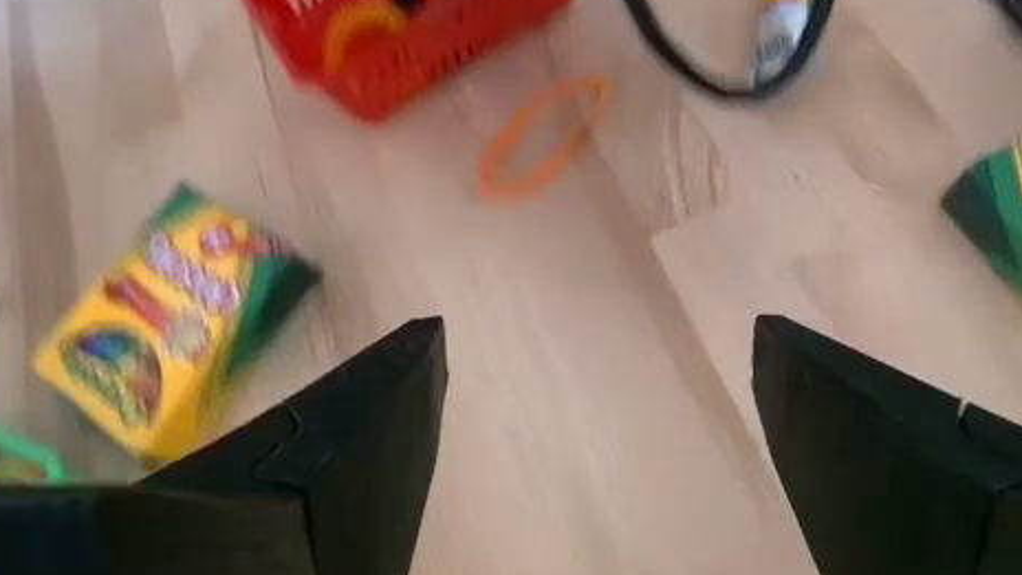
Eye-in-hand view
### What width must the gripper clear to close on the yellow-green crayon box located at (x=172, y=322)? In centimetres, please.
about 9.6 cm

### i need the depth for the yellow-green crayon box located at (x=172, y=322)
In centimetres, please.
about 28.8 cm

